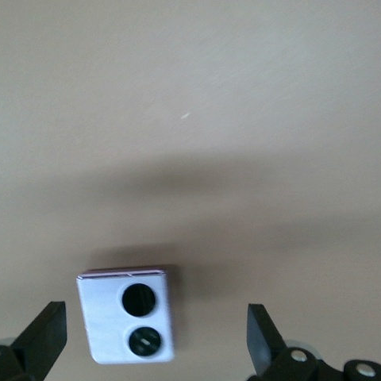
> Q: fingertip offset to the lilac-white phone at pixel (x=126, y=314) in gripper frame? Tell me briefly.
Should be 1.3 inches to the left, 1.9 inches down and 3.7 inches forward.
